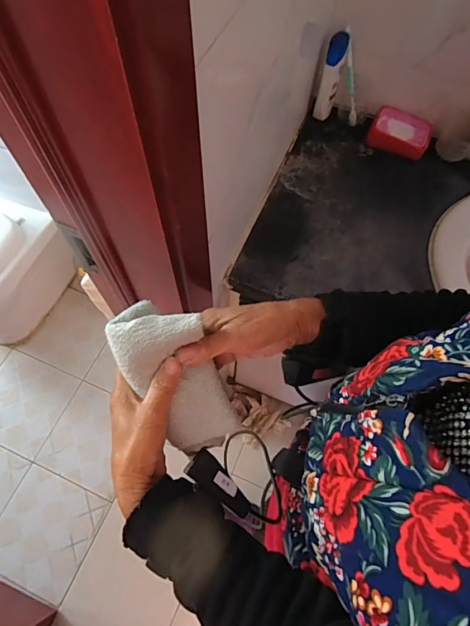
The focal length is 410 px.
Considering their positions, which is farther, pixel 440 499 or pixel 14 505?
pixel 14 505

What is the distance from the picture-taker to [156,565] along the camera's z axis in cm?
33.6

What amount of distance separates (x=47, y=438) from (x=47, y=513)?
22.5cm

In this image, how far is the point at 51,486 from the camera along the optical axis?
1.293 meters

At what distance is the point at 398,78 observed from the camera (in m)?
0.843

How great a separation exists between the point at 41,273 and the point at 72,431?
0.579m

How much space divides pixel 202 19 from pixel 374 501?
1.370 m

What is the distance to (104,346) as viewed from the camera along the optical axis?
57.99 inches

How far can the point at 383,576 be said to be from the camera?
0.212 metres

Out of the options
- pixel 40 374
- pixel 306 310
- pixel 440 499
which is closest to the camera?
pixel 440 499

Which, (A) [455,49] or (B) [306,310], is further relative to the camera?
(A) [455,49]

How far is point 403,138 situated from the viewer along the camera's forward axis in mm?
869

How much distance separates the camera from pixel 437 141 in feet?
2.828

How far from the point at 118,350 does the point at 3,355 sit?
1334 mm

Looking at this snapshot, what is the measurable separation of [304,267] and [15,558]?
1.216m

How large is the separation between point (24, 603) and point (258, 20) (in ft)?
5.939

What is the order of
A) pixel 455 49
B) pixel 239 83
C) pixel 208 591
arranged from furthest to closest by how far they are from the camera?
pixel 239 83
pixel 455 49
pixel 208 591

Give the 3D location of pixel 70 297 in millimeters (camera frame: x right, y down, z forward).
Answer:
(-636, -62, 1568)

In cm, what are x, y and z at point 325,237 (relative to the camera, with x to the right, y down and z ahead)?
(17.3, -14.5, 77.6)

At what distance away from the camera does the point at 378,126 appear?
2.838 ft

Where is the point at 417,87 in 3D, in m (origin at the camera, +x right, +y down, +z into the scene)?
(0.381, -0.472, 0.847)

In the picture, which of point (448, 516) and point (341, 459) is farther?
point (341, 459)

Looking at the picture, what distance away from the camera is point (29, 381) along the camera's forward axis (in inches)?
56.31
